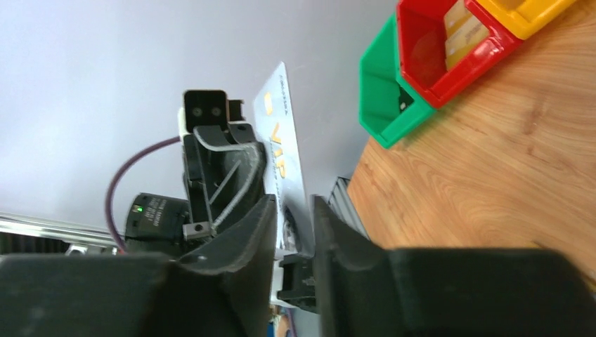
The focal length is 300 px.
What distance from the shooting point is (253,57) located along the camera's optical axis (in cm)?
59.4

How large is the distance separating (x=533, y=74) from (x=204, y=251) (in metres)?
0.368

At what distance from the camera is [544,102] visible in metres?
0.287

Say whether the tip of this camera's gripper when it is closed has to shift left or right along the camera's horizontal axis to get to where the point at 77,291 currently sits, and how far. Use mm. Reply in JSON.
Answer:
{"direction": "left", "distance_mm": 17}

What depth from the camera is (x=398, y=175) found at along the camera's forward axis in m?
0.501

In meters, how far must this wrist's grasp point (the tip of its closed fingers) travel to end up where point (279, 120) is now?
0.041

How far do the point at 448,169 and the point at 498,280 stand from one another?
1.321 feet

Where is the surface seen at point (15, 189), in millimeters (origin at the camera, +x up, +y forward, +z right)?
(-50, 676, -634)

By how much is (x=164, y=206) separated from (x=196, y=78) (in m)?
0.384

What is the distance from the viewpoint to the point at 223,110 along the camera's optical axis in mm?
296

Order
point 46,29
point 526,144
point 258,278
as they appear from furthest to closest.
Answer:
1. point 46,29
2. point 526,144
3. point 258,278

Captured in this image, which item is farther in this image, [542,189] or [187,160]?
[542,189]

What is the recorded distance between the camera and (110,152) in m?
0.656

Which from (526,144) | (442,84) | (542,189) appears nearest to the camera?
(542,189)

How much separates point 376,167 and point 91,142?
59.7 centimetres

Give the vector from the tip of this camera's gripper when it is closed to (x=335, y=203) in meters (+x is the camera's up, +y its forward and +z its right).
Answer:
(-0.070, 0.583, 0.104)

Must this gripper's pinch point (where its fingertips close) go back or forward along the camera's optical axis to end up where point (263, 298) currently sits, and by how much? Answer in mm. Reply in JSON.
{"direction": "back", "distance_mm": 43}

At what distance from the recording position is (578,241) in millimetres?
235

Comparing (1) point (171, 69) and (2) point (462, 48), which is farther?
(1) point (171, 69)

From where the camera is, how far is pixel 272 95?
14.9cm

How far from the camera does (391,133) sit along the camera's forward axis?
475mm

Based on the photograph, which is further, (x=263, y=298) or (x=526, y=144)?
(x=526, y=144)

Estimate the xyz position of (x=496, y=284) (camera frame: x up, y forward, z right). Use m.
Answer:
(-0.012, 0.032, 0.021)

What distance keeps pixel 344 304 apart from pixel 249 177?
123mm

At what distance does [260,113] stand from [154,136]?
0.560 m

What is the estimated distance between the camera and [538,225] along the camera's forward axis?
0.267 metres

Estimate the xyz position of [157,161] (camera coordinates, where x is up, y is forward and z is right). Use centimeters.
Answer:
(1.3, 67.4, -30.9)
